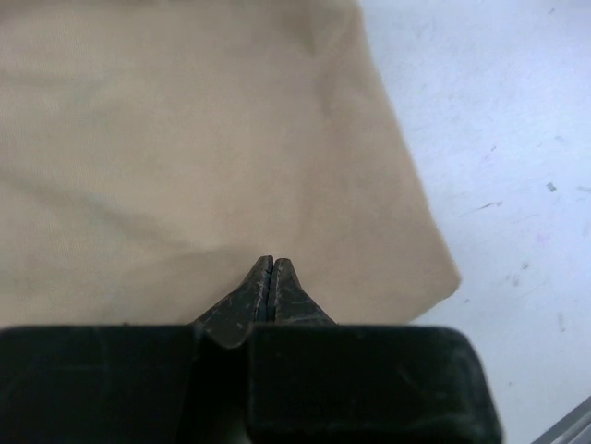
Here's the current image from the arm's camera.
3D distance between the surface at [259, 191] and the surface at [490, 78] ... 8.5 inches
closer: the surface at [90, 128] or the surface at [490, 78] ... the surface at [90, 128]
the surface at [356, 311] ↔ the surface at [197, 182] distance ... 4.1 inches
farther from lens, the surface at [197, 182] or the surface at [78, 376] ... the surface at [197, 182]
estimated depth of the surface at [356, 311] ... 7.5 inches
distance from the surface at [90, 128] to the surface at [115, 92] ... 0.8 inches
